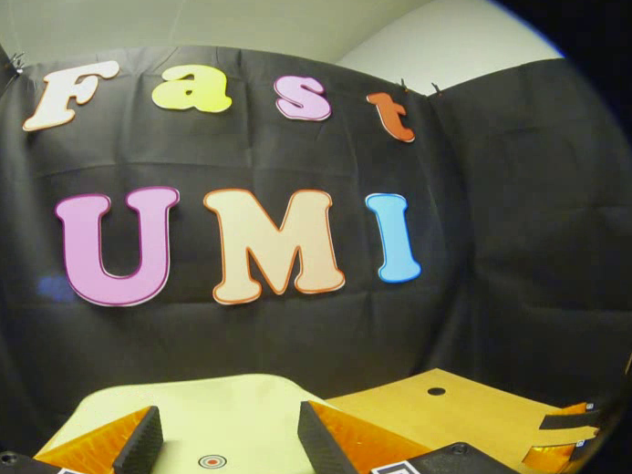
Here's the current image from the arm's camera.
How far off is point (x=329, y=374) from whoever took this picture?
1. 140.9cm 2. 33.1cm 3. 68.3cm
3
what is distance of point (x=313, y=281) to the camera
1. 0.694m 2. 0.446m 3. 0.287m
1
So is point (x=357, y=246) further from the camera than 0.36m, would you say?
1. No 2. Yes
2
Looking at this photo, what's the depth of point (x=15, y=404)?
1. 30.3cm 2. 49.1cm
1
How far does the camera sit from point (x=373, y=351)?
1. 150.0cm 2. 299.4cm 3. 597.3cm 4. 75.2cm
4
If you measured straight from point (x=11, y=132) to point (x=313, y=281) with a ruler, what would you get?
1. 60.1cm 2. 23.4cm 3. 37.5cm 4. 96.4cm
4
